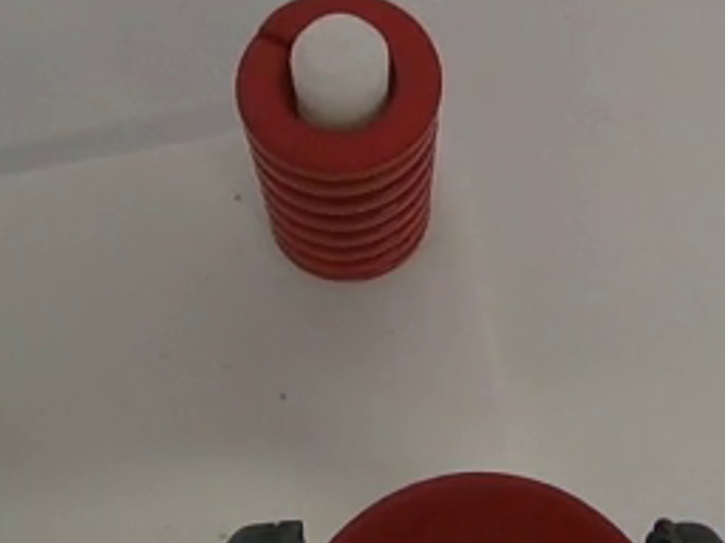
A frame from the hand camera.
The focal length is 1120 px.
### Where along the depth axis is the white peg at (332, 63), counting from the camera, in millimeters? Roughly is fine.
Close to 153 millimeters.

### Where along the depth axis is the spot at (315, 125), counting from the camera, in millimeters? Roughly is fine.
Close to 160 millimeters.

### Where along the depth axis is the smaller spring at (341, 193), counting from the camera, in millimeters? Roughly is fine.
Close to 165 millimeters.

